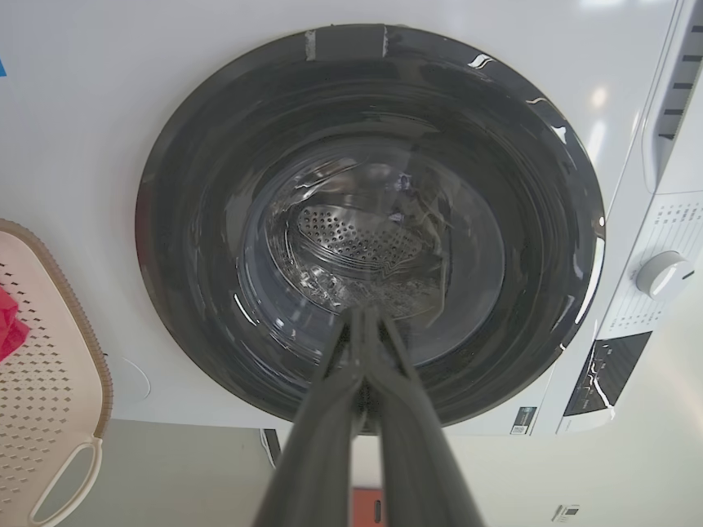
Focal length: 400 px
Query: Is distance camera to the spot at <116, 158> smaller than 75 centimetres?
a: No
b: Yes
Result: b
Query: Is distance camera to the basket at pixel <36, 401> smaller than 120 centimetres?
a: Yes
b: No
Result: a
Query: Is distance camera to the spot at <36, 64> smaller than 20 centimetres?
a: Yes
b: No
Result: b
